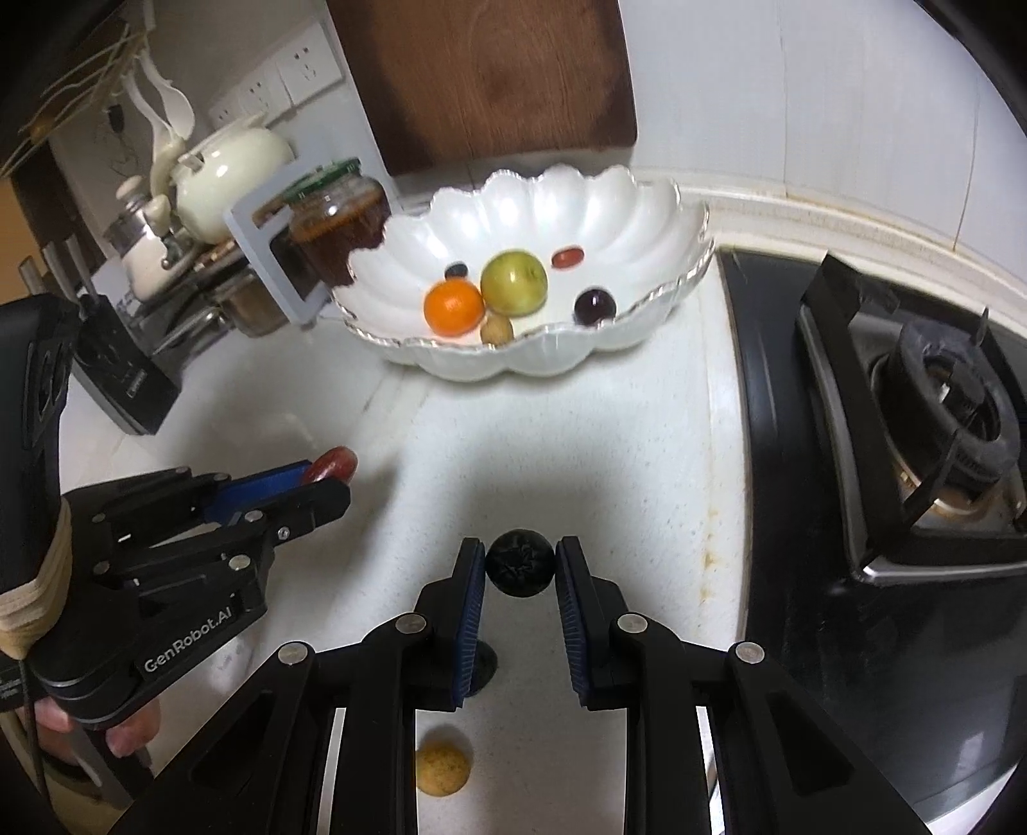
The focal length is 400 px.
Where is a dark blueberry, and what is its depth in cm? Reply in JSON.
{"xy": [518, 564], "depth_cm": 11.6}
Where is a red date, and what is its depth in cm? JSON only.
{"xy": [567, 257], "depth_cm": 30.5}
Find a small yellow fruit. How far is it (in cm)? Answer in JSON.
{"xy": [441, 768], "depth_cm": 11.6}
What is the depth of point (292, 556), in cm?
21.7
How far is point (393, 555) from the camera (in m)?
0.203
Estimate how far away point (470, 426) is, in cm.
24.5
